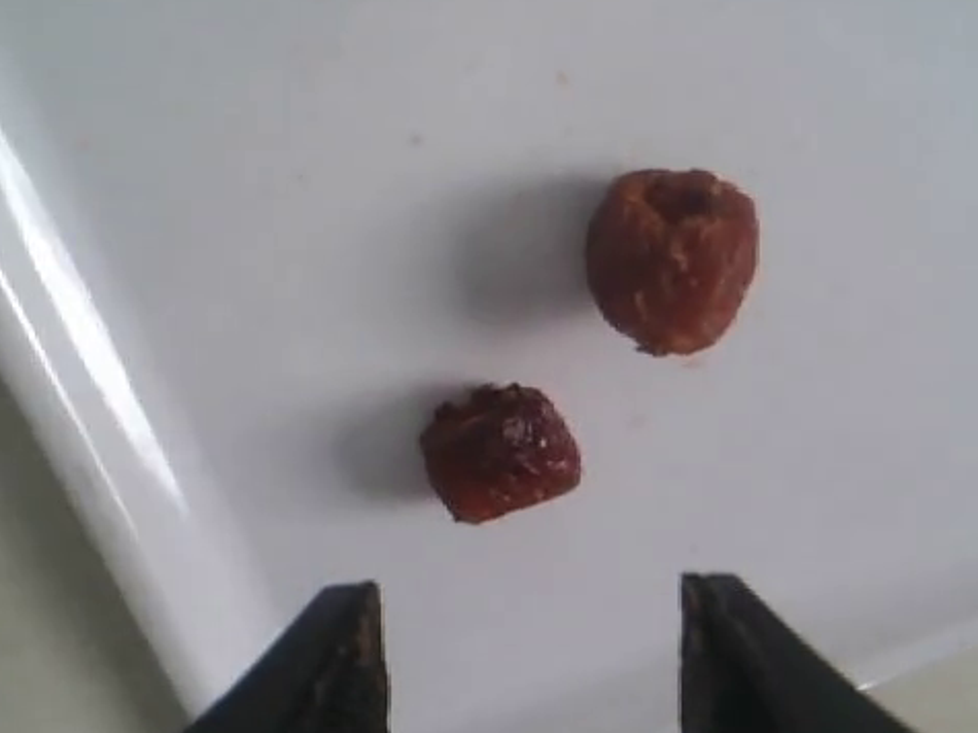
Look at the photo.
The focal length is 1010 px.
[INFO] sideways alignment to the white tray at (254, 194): Left by 0.042 metres
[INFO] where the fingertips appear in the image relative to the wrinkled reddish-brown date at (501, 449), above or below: Below
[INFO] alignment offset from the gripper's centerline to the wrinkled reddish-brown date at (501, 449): Left by 0.004 metres; up by 0.005 metres
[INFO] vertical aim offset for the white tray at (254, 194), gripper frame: Up by 0.044 metres
